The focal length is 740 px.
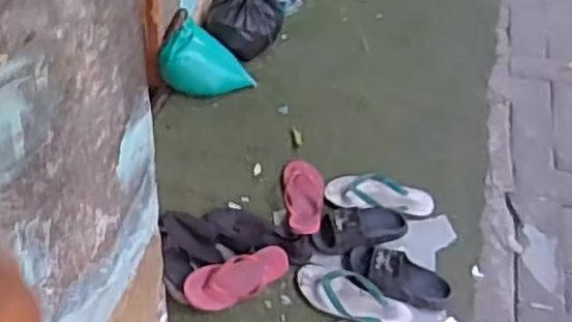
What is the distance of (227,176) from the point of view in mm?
1891

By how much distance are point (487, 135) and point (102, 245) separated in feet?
5.085

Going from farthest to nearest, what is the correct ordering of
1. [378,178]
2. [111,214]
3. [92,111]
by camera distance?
[378,178] → [111,214] → [92,111]

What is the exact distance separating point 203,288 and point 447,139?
840mm

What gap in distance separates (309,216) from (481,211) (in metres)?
0.444

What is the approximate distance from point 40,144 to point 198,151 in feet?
4.399

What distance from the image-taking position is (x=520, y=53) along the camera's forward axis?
7.950ft

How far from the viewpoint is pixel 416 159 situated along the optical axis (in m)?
2.031

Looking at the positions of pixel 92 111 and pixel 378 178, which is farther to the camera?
pixel 378 178

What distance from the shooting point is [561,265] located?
6.240 feet

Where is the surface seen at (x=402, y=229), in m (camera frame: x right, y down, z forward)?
(0.263, 0.160, 1.825)

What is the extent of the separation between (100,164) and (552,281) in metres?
1.412

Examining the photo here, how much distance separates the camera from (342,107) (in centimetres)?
209.3

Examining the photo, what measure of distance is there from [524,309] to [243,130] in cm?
78.9

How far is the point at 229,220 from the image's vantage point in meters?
1.787

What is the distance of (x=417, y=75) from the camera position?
224.1 centimetres

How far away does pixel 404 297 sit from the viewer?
1.698 meters

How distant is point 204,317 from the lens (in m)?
1.628

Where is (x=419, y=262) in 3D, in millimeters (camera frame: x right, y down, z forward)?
(294, 233, 1791)

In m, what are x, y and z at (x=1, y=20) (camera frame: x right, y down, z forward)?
(-0.197, -0.098, 0.485)

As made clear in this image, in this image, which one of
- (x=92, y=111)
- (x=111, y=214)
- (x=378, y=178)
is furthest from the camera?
(x=378, y=178)
